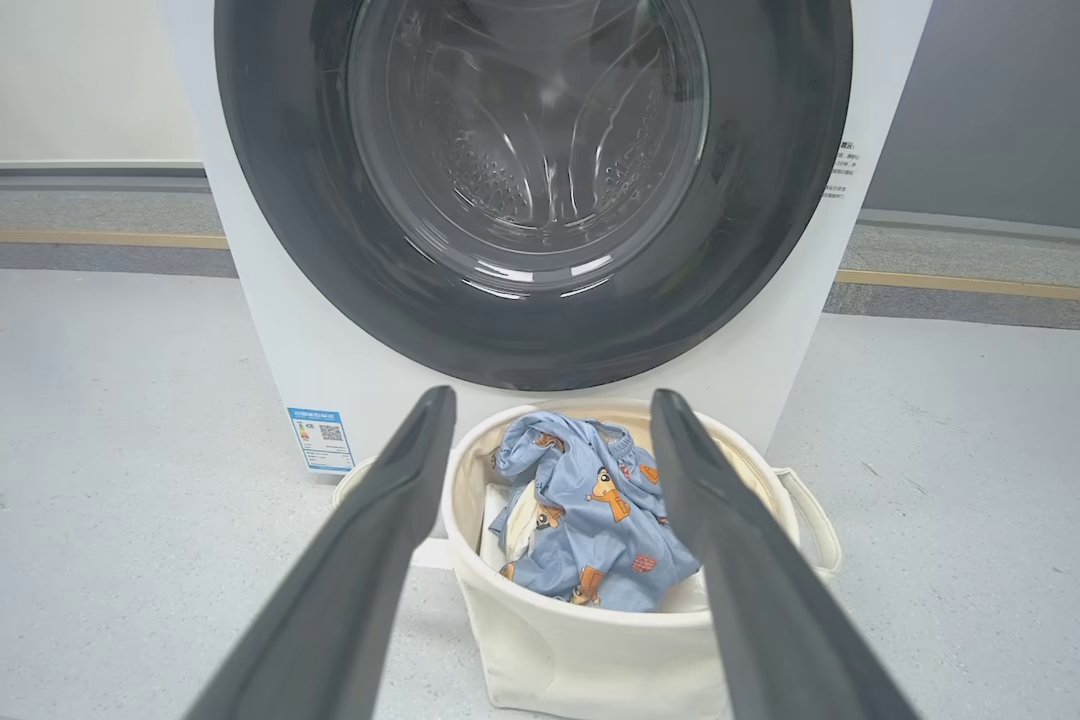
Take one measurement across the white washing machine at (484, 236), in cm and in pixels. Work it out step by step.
True size ~ 60.4 cm
Edges: (228, 236), (848, 236)
Size in the image = 848 - 228 = 620 px
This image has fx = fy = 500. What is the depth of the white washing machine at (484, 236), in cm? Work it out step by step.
Distance = focal length * true size / size in the image = 500 * 60.4 / 620 = 48.7 cm
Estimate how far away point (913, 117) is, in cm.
124.8
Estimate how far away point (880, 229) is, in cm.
135.1
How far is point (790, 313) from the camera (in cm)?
50.1
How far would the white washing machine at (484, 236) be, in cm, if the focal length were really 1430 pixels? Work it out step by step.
Distance = focal length * true size / size in the image = 1430 * 60.4 / 620 = 139.3 cm
